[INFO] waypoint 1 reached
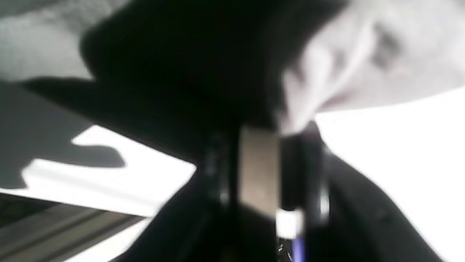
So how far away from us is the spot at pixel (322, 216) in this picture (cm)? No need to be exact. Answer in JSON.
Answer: {"value_cm": 9}
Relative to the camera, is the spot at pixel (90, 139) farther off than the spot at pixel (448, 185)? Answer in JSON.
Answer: {"value": true}
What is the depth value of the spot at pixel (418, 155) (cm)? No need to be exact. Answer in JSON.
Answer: {"value_cm": 14}
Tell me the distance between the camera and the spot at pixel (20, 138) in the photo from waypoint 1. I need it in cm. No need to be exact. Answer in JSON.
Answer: {"value_cm": 24}
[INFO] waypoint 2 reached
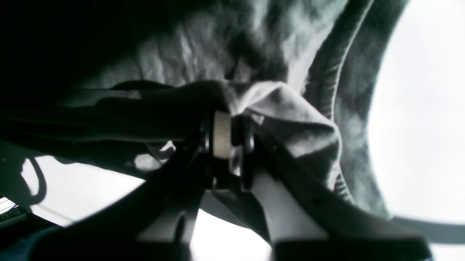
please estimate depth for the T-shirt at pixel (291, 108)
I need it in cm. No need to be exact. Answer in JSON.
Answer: {"value_cm": 12}
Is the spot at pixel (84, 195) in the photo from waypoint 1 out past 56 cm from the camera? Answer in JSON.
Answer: {"value": false}
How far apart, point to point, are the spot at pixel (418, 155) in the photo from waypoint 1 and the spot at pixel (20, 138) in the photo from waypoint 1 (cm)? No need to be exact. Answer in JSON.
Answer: {"value_cm": 19}
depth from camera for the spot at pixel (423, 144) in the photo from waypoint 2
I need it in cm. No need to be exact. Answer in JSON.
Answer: {"value_cm": 12}
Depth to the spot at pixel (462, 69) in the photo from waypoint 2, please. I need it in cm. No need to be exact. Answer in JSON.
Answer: {"value_cm": 11}
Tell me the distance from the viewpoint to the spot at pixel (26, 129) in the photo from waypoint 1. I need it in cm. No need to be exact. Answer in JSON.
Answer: {"value_cm": 24}
